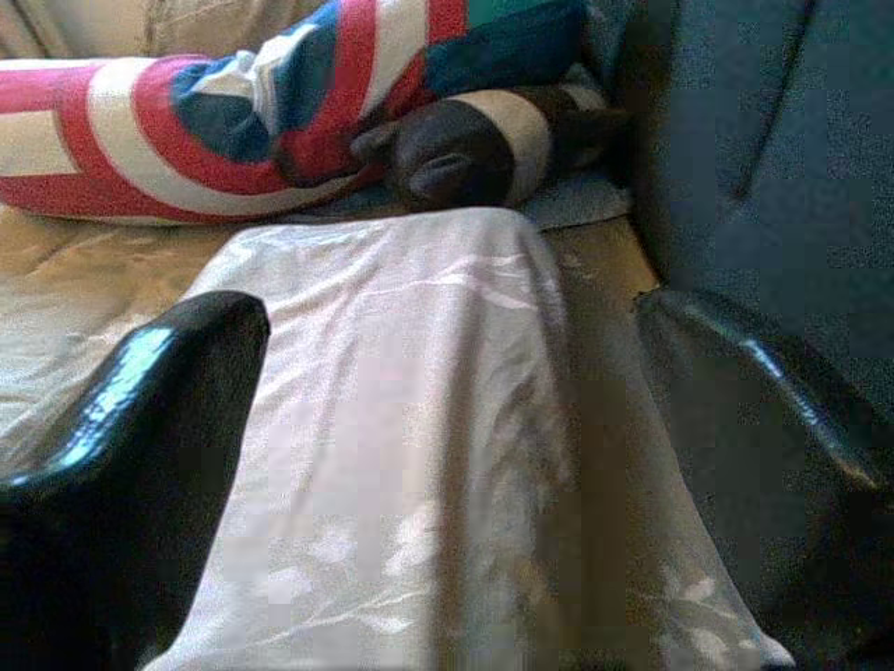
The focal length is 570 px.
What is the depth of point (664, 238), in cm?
59.8
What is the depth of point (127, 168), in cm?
67.9
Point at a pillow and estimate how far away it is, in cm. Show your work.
Position in the image: (178, 139)
Edges: (279, 36), (309, 203)
Size in the image = √((309 − 279)² + (203 − 36)²) = 170 px
True size ≈ 19.9 cm
Depth = focal length × true size / size in the image = 570 × 19.9 / 170 = 66.7 cm
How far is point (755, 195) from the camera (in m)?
0.408
